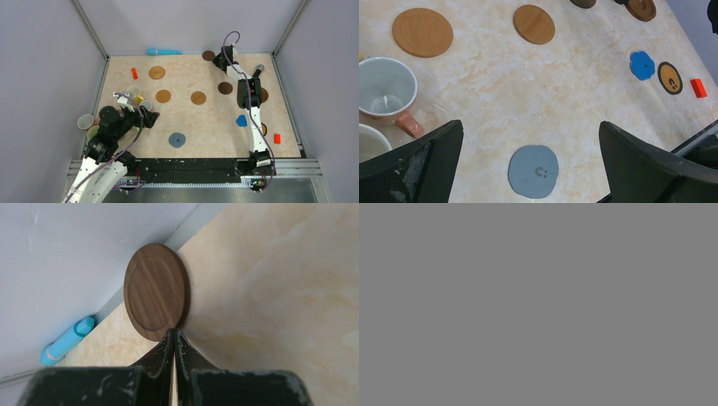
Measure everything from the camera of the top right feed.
Input: Estimate the distance that separates the cups near (382, 88) and the spot at (475, 170). [centimetres] A rough figure will do. Return JSON.
Output: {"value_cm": 17}
Input: Range to the cups near (382, 88) in centimetres? A rough figure will do. Return JSON.
Output: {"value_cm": 31}
Input: Please report the distance between the lens and the spot at (514, 16). [centimetres] A rough figure will do. Return JSON.
Output: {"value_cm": 48}
Input: The spot at (475, 170) or the spot at (687, 190): which one is farther away from the camera? Return JSON.
Output: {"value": "spot at (475, 170)"}
Input: What distance is the spot at (377, 2) from the camera at in centimetres? A rough figure will do. Return JSON.
Output: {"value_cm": 37}
Input: i need the depth for the spot at (520, 184)
[centimetres] A rough figure will do. Return JSON.
Output: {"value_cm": 37}
